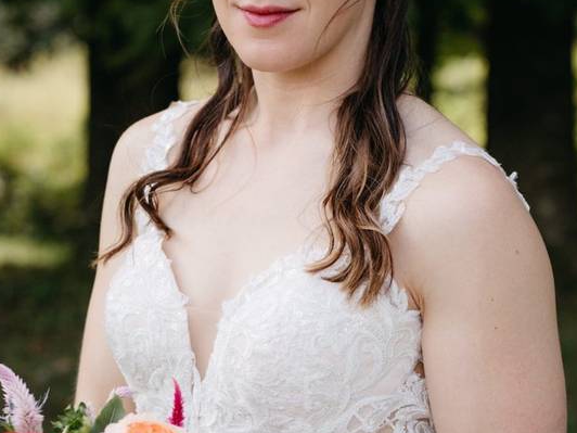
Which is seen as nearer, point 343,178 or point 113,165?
point 343,178

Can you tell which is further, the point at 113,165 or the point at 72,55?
the point at 72,55

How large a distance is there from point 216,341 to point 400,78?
630 millimetres

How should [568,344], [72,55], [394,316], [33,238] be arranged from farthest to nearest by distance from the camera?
[72,55], [33,238], [568,344], [394,316]

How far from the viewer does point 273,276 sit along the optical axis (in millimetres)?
2394

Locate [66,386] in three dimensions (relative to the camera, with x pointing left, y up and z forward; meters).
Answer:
(1.45, -1.12, 8.55)

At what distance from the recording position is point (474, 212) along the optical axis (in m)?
2.24

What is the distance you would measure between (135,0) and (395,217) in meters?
6.96

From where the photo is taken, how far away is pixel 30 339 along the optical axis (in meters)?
9.85

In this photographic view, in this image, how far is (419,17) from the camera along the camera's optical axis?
883 cm

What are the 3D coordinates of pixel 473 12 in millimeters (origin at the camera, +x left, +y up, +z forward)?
(-1600, 1764, 11292)

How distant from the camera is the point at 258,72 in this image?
105 inches

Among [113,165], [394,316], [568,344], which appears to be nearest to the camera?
[394,316]

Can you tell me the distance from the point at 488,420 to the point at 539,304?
22cm

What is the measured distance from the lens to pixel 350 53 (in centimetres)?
253

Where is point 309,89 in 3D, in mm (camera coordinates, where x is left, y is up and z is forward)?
(-42, 252, 2590)

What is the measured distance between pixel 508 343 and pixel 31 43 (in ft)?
38.4

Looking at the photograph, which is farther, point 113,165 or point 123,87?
point 123,87

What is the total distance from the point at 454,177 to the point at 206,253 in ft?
1.80

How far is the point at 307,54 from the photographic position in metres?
2.44

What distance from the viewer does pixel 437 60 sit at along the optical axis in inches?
499

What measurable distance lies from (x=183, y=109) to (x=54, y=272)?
31.6 ft

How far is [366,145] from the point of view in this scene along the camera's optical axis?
7.97 feet
